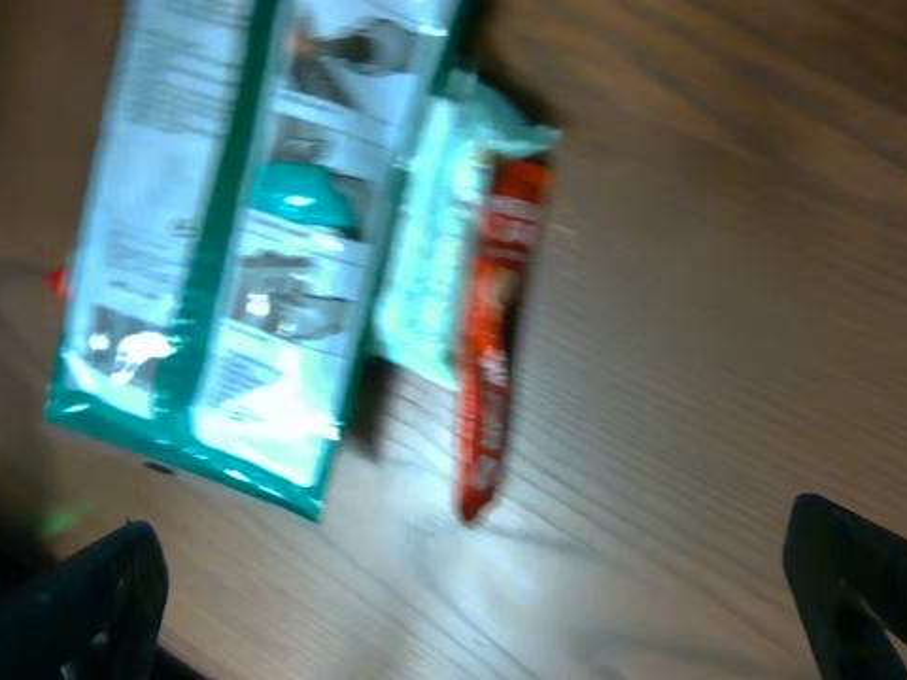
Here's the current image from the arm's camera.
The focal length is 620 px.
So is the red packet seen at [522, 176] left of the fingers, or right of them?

Right, I think.

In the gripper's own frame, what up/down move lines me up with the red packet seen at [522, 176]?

You'd move 0.028 m up.

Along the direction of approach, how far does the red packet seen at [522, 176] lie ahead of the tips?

Around 0.176 m forward.

